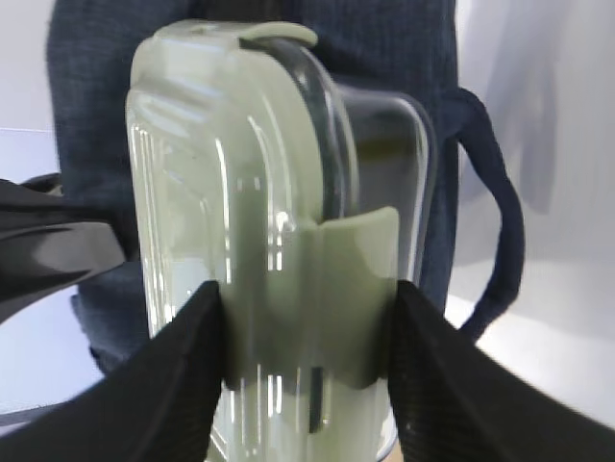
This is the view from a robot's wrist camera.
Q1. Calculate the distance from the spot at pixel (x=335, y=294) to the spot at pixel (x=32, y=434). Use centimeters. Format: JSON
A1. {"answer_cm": 5}

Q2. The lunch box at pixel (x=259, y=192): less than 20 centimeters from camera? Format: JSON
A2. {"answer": true}

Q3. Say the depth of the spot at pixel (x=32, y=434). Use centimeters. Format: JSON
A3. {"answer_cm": 6}

